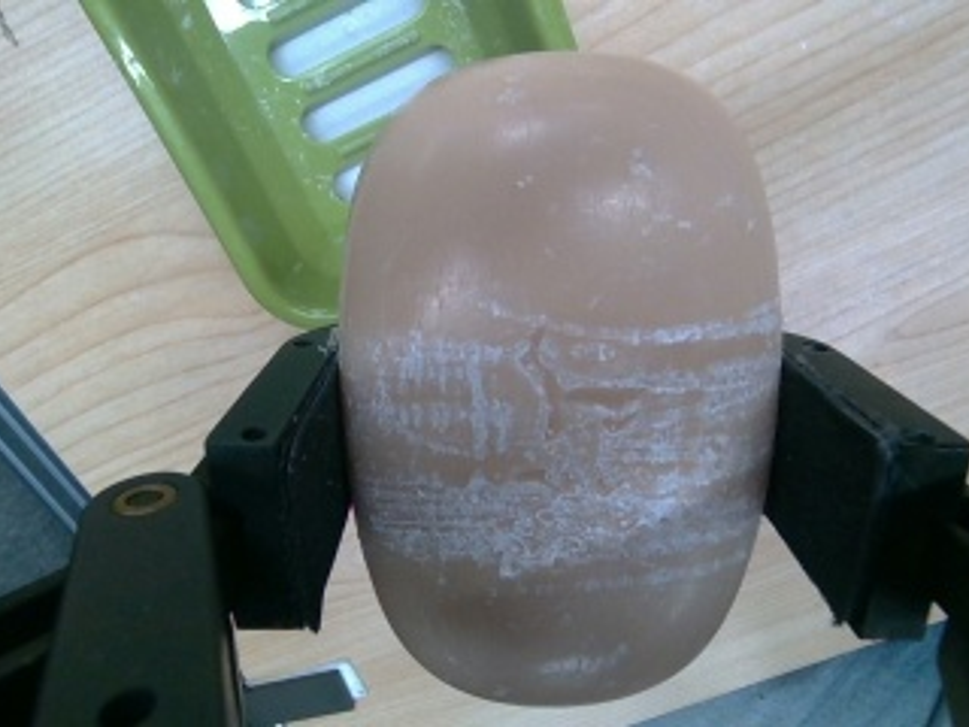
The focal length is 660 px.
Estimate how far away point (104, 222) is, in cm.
18.9
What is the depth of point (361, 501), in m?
0.08
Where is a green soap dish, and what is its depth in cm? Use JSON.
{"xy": [267, 80], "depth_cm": 17.0}
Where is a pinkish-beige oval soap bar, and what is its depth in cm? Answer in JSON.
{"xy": [561, 292], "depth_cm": 6.2}
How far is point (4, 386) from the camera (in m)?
0.21
